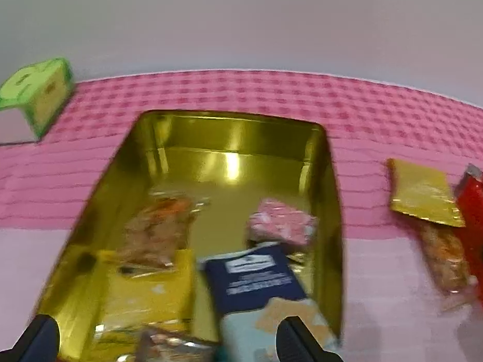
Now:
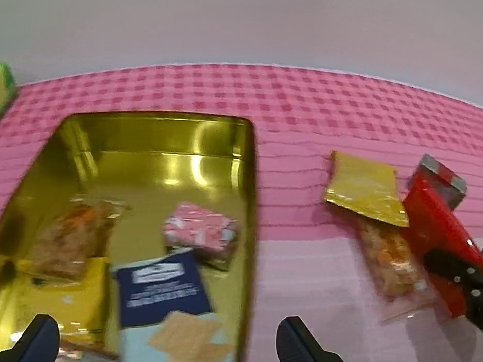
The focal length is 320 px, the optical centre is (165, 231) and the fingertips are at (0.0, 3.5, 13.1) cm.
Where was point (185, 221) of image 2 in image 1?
[271, 216]
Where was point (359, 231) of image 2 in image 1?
[418, 231]
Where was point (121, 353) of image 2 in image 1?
[227, 337]
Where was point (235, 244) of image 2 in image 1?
[315, 239]
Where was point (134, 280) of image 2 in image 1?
[228, 270]
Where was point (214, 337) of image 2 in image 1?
[314, 321]
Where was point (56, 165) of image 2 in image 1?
[131, 160]
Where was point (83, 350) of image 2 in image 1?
[179, 338]
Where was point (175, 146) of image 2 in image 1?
[249, 146]
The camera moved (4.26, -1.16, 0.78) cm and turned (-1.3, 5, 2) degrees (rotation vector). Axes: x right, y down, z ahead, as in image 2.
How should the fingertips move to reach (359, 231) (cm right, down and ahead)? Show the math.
Same point in image 1: (418, 231)
Lens distortion: too large to triangulate
Depth by eye ~ 22.4 cm
Right of the camera ~ 15.6 cm
Down from the camera ~ 0.0 cm
From the fingertips = (right, down, depth) - fingertips = (15.6, 0.0, 22.4) - (0.0, 3.5, 13.1) = (15.6, -3.5, 9.3) cm
Between the fingers? no
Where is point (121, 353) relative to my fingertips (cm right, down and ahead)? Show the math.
Same point in image 1: (227, 337)
Lens distortion: too large to triangulate
Depth by eye ~ 15.0 cm
Right of the camera ~ -2.2 cm
Down from the camera ~ 6.1 cm
From the fingertips = (right, down, depth) - fingertips = (-2.2, 6.1, 15.0) - (0.0, 3.5, 13.1) = (-2.2, 2.6, 1.9) cm
Between the fingers? no
